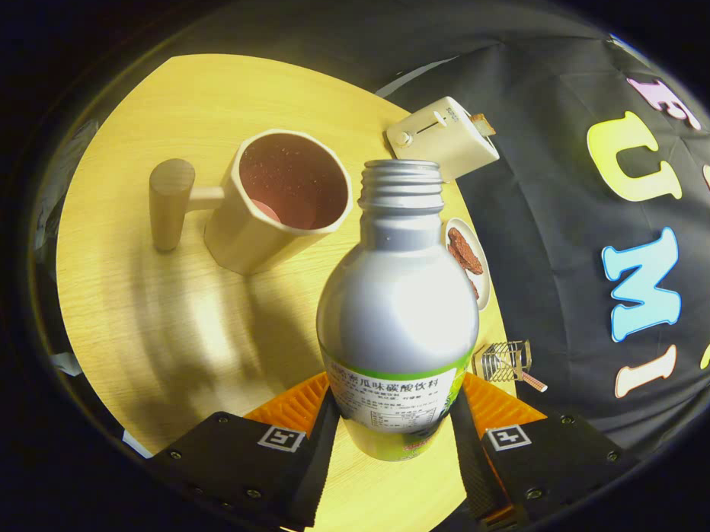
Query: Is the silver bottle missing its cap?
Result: Yes, the bottle has no cap on its threaded neck.
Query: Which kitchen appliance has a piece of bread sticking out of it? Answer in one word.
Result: Toaster
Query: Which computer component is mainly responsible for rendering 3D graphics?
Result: The graphics processing unit (GPU)
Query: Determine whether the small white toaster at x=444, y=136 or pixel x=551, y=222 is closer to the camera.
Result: small white toaster at x=444, y=136
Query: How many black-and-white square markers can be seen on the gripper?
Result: There are two square markers on the gripper.
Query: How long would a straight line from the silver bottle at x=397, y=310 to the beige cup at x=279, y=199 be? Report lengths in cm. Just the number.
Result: 21.1
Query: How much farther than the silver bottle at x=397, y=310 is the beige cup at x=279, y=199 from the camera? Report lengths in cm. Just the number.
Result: 16.7
